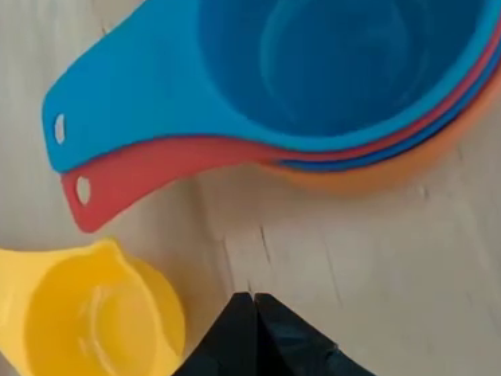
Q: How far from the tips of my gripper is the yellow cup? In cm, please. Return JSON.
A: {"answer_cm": 10.6}
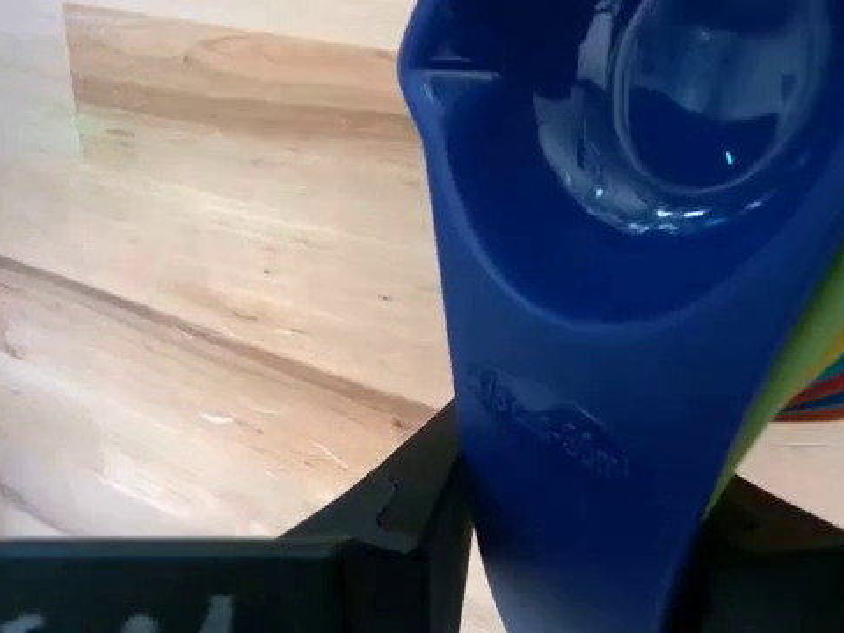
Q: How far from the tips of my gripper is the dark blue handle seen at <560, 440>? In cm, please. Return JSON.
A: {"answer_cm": 4.1}
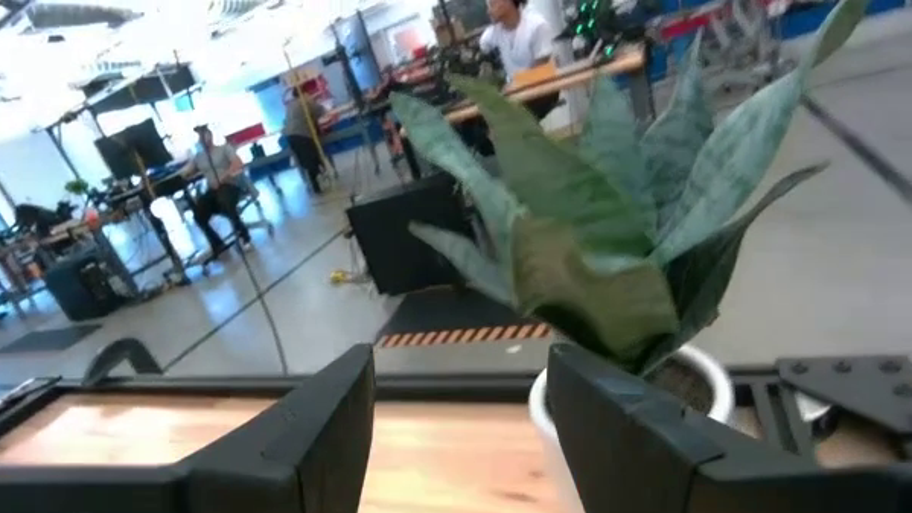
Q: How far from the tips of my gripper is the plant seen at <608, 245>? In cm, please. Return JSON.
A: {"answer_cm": 11.2}
